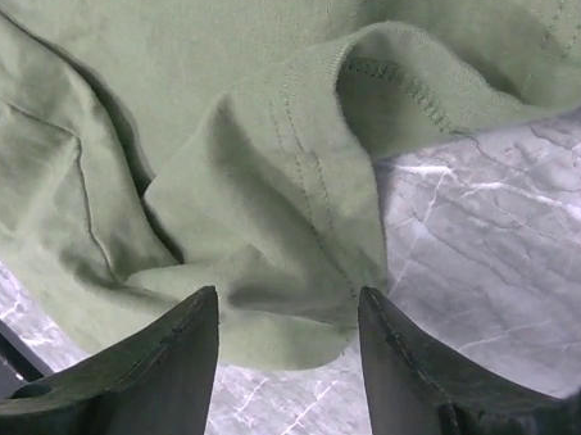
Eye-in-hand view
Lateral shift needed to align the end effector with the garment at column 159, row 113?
left: 48 mm

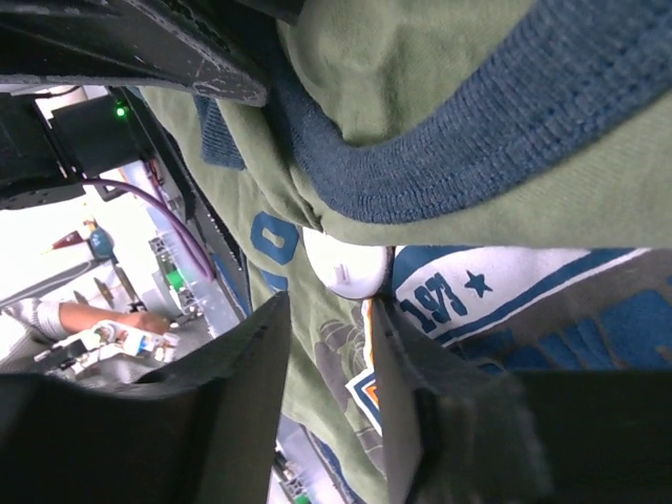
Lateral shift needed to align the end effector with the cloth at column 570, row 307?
right: 50 mm

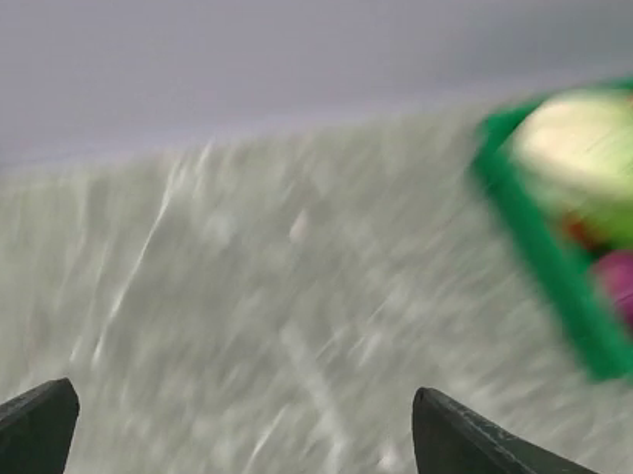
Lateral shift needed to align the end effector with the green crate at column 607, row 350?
right: 263 mm

